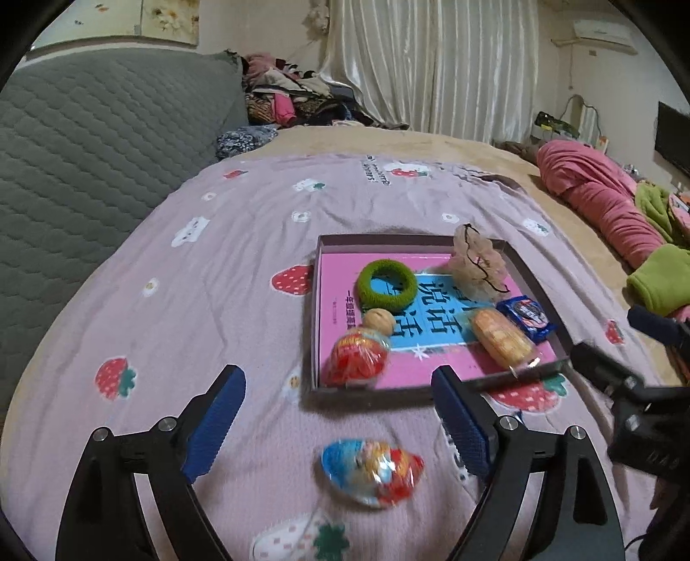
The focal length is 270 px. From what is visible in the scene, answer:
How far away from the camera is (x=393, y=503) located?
14.0 cm

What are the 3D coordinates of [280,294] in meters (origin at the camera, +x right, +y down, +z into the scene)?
(-0.073, -0.002, 0.320)

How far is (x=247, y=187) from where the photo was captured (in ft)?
1.799

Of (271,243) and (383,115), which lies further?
(383,115)

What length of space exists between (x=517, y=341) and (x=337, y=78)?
2.508 meters

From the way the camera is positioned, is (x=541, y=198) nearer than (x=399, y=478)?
No

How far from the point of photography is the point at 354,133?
3.648 feet

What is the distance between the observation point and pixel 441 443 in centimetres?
19.4

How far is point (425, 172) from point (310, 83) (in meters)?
1.488

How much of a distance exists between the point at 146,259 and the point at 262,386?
32.0cm

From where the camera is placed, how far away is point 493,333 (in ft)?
0.790

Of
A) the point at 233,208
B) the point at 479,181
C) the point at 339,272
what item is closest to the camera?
the point at 339,272

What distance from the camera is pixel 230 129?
3.351 feet

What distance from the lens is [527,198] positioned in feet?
1.817

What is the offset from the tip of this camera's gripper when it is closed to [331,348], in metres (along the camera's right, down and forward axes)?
(-0.009, 0.018, 0.135)

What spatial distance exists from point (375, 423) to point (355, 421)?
18 mm

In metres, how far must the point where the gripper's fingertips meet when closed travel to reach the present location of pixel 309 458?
0.112

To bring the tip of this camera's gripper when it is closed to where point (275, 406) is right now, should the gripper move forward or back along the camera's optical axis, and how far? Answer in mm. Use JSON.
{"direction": "forward", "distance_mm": 85}

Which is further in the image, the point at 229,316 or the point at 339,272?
the point at 339,272

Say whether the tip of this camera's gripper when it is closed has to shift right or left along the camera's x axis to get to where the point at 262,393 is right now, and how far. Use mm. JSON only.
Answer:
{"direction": "left", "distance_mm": 71}

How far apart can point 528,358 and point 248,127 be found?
1.411 meters

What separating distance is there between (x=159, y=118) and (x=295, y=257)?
0.727 metres

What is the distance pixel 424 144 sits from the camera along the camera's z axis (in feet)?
3.300

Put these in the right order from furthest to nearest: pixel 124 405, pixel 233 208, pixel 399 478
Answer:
pixel 233 208, pixel 124 405, pixel 399 478

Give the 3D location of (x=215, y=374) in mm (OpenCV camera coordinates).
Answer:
(-122, 77, 232)

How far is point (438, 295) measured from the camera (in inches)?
12.60

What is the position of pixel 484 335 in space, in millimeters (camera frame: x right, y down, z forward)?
(150, 41, 247)
